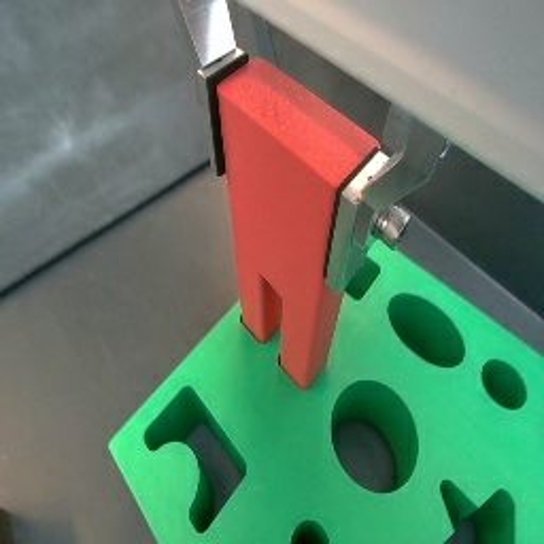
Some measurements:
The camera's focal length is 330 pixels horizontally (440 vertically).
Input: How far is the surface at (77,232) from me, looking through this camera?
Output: Its depth is about 14.2 in.
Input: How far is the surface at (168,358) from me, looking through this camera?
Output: Its depth is about 11.6 in.
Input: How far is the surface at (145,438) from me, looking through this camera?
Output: Its depth is about 8.3 in.
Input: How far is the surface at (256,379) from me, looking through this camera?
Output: Its depth is about 8.7 in.
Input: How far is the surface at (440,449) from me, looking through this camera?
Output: Its depth is about 7.7 in.
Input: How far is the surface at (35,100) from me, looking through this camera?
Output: Its depth is about 13.8 in.
